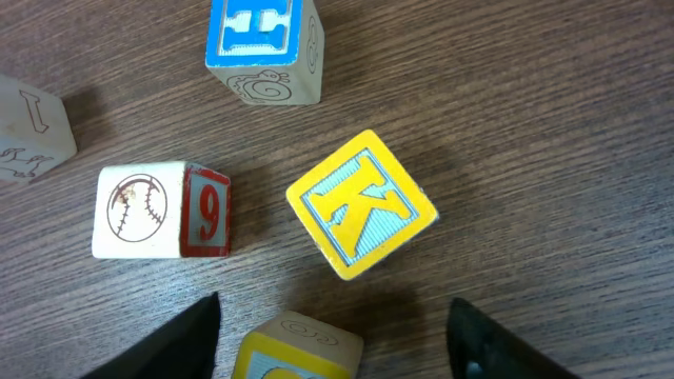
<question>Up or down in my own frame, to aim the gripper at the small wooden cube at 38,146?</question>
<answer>up</answer>
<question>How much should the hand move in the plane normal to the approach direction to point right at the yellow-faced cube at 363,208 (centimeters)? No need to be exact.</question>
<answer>right: 1, up: 3</answer>
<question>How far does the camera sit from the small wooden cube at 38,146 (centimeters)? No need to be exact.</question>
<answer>13</answer>
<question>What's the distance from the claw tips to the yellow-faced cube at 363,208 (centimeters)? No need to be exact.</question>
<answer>3</answer>
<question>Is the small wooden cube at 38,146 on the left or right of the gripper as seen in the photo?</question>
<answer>left</answer>
